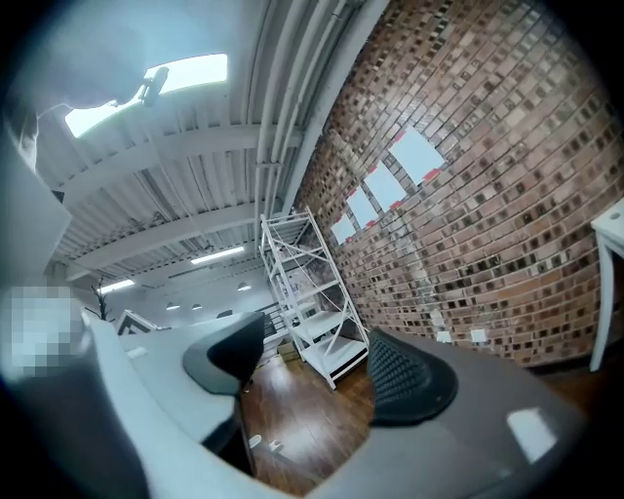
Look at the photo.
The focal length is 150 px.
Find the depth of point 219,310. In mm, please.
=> Roughly 4391 mm
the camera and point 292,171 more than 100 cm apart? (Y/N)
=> Y
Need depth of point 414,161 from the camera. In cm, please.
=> Roughly 68 cm
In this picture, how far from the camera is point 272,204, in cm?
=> Roughly 244 cm
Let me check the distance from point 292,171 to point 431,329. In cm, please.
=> Roughly 241 cm
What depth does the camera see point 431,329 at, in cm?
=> Roughly 79 cm
